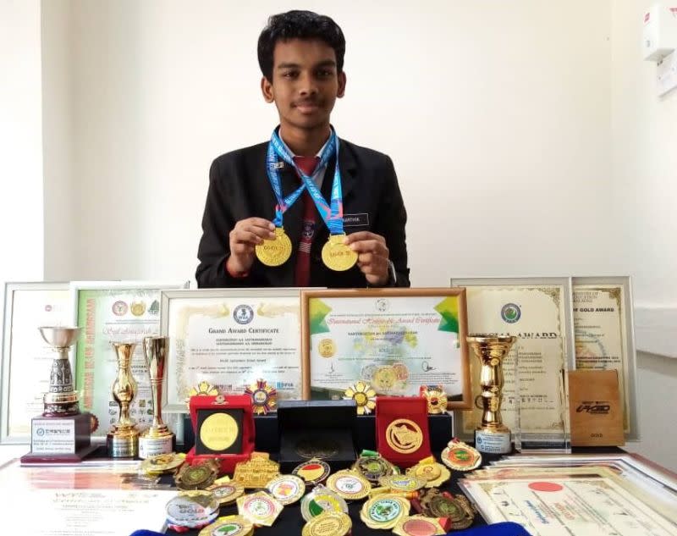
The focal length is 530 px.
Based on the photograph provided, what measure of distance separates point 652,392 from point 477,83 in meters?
1.25

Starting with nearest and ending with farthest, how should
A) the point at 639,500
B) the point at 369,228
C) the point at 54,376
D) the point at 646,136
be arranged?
1. the point at 639,500
2. the point at 54,376
3. the point at 369,228
4. the point at 646,136

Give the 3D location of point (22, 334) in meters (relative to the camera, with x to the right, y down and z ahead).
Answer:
(-0.65, 0.14, 1.09)

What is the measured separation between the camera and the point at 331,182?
1542mm

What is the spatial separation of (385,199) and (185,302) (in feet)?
2.47

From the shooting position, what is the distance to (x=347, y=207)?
1.51 metres

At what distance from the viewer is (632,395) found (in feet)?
3.41

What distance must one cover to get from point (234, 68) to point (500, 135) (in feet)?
3.50

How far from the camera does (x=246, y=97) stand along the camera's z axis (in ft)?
6.86

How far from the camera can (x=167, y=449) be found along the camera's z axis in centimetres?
98

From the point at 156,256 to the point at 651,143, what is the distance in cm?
183

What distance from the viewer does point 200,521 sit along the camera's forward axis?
2.39 feet

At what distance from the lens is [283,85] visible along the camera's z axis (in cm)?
148

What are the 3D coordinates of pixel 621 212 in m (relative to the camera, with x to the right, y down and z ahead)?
(1.06, -0.21, 2.01)

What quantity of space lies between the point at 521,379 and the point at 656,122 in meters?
1.19

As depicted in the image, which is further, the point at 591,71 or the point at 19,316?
the point at 591,71

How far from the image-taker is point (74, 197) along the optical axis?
82.6 inches

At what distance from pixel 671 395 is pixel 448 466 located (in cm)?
103

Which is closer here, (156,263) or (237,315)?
(237,315)

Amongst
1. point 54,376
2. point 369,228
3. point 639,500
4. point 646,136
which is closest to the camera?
point 639,500

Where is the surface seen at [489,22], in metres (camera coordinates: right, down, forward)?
(0.58, -0.95, 2.06)

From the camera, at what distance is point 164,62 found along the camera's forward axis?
2.09 metres

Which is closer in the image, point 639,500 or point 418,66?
point 639,500
